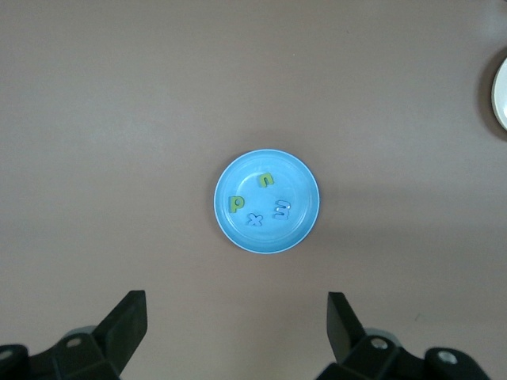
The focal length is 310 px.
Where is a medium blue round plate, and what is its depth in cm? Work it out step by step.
Pixel: (305, 226)
Endpoints: (214, 201), (319, 201)
Size in pixels = 319 - 214 = 105 px
Actual size ≈ 19.9 cm
Distance = focal length * actual size / size in pixels = 310 * 19.9 / 105 = 58.8 cm
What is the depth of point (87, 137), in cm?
57.1
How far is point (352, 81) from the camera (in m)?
0.588
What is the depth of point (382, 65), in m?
0.588
